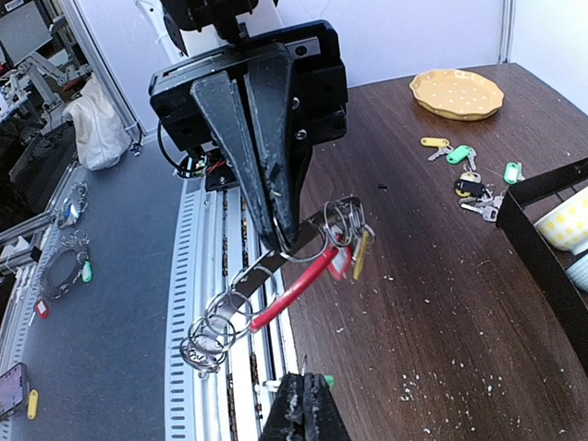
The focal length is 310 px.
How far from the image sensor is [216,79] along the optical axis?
0.126 meters

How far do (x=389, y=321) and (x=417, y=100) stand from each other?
456 mm

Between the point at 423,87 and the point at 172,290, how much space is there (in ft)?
1.967

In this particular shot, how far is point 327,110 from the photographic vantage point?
16.7 centimetres

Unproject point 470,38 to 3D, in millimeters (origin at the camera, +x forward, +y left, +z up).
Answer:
(637, -460, 477)

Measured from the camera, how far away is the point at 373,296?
339mm

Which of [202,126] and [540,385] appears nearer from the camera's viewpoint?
[202,126]

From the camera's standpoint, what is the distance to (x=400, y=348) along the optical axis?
294 millimetres

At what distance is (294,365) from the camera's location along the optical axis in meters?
0.308

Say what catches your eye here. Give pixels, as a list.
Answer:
- large silver metal keyring [267, 277]

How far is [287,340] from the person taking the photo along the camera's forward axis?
0.329 metres

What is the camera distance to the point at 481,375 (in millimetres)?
250

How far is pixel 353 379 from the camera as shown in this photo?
0.935ft

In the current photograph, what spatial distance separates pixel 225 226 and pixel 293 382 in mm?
396

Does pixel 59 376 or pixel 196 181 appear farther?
pixel 196 181

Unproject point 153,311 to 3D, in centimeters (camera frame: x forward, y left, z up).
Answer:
(38.5, 19.0, -12.2)

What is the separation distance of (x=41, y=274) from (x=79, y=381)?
0.932ft

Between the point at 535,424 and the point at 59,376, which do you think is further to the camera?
the point at 59,376
